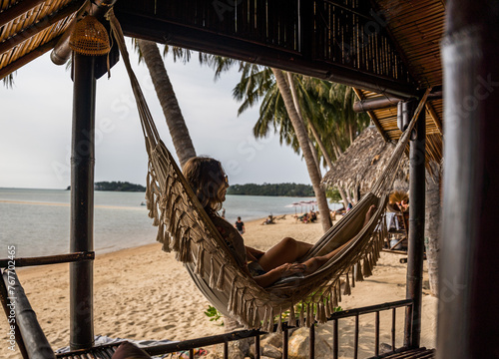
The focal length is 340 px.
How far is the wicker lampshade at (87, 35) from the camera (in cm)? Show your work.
Opposite edges: (69, 40), (109, 40)
True size: about 14.5 cm
Size in pixels = 109 - 69 = 40 px
Depth = focal length * true size / size in pixels = 340 * 14.5 / 40 = 123.2 cm
